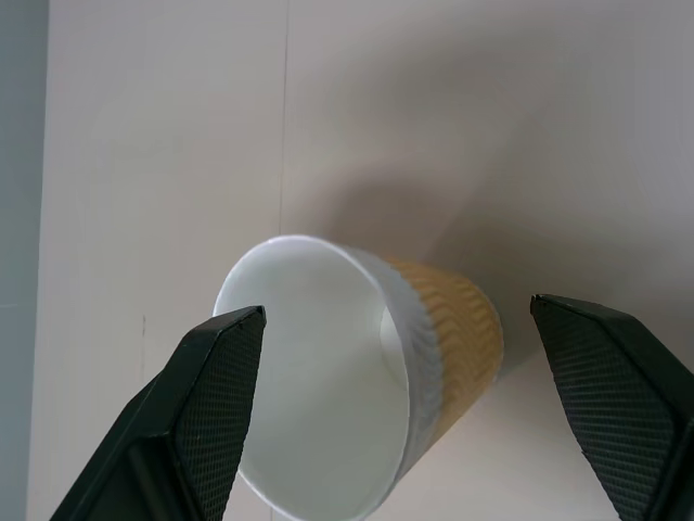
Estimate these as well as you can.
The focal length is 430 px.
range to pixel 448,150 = 7.3 inches
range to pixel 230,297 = 4.8 inches
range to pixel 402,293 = 4.1 inches
